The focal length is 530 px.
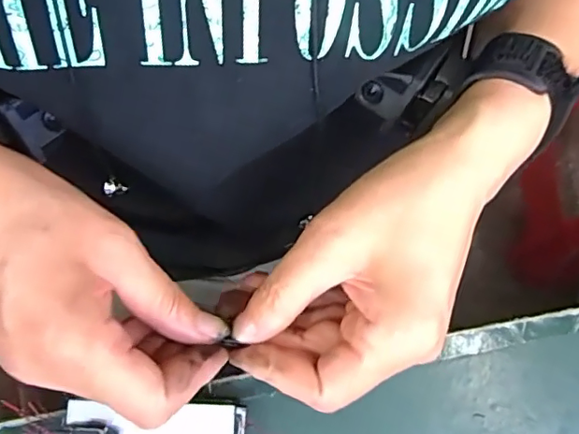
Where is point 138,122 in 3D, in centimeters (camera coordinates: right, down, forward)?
(-6.3, -3.9, 22.1)

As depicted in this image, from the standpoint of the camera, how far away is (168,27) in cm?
19.9

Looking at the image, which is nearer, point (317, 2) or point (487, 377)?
point (317, 2)

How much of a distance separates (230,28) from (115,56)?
45mm

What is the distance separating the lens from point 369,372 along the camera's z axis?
7.83 inches

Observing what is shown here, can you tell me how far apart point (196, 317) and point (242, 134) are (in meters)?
0.083

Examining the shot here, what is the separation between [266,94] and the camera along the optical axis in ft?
0.741

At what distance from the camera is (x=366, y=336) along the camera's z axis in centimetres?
19.7

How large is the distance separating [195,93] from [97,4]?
4.8 centimetres

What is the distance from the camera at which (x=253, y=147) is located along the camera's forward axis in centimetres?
24.2

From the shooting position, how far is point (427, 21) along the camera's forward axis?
0.720 feet

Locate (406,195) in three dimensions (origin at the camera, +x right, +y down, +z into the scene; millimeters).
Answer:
(44, -8, 210)

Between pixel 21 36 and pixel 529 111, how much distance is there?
20.8 centimetres

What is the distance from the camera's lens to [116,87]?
8.24 inches

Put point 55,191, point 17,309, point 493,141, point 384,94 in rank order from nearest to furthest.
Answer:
point 17,309 → point 55,191 → point 493,141 → point 384,94

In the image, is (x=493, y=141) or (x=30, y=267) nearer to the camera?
(x=30, y=267)

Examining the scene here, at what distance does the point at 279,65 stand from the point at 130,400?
0.142 m

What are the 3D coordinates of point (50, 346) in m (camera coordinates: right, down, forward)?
(-0.079, 0.043, 0.167)

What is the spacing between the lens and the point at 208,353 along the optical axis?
210 mm

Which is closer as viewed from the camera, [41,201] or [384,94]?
[41,201]

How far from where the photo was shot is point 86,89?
20.6cm

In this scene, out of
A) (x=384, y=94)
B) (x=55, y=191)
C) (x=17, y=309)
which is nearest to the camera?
(x=17, y=309)

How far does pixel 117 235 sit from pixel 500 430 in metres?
0.221
